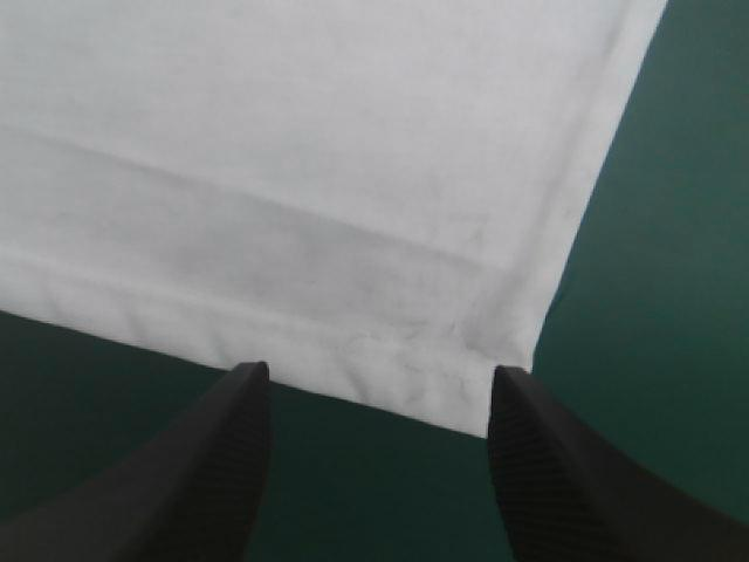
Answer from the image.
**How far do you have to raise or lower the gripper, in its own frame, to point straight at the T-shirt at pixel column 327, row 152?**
It's 4 centimeters up.

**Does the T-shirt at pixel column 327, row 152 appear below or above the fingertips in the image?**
In the image, the T-shirt at pixel column 327, row 152 is above the fingertips.

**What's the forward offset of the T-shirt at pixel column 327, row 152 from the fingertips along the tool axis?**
Something like 6 centimeters.

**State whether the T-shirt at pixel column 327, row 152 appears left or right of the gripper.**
Left!

